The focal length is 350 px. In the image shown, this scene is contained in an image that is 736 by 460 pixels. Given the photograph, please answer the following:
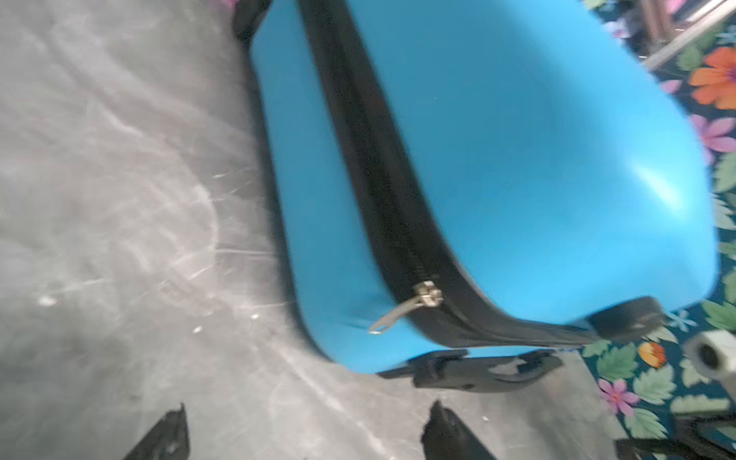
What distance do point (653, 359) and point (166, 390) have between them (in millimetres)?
816

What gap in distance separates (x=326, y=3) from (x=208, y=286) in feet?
0.694

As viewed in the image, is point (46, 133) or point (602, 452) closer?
point (46, 133)

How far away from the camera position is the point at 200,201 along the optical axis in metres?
0.225

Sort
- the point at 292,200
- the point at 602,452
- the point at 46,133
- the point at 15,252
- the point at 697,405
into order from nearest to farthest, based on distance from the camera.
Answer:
the point at 15,252
the point at 46,133
the point at 292,200
the point at 602,452
the point at 697,405

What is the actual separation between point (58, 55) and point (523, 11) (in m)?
0.268

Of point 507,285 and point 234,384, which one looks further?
point 234,384

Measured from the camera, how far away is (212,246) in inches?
8.47

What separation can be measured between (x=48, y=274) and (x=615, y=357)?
87.0 centimetres

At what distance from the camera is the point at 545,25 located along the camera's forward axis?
157 millimetres

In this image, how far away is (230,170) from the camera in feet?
0.864

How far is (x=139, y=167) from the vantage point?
20.3 centimetres

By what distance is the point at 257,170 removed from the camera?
0.944 feet

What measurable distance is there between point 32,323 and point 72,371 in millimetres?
25

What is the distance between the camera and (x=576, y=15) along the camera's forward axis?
17.0cm

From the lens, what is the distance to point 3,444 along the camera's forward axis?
0.104m

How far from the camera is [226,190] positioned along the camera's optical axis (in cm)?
24.9

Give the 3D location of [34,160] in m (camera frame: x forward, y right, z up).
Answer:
(0.157, -0.174, 0.034)

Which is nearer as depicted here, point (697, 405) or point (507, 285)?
point (507, 285)

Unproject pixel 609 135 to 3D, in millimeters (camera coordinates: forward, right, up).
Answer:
(136, 81, 30)

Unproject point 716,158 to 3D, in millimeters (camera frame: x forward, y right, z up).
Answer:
(725, 600, 118)

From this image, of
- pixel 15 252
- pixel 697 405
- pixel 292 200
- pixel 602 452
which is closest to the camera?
pixel 15 252

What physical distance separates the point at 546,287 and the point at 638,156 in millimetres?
54
